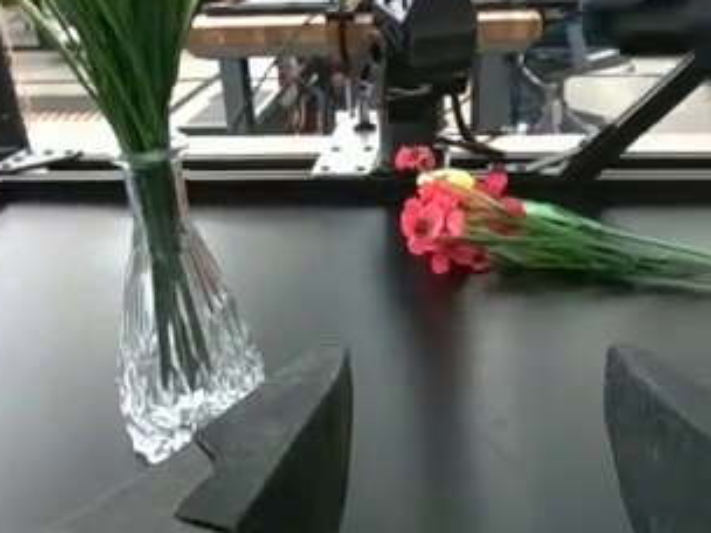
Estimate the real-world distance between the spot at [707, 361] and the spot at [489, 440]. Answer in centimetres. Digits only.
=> 13.9
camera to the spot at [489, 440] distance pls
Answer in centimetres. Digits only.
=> 35.9
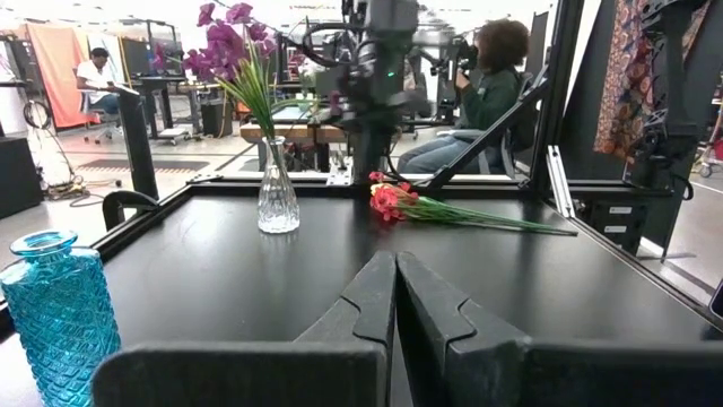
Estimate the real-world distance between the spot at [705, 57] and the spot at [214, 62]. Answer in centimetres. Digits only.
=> 275.7
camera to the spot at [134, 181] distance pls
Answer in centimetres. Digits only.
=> 243.7
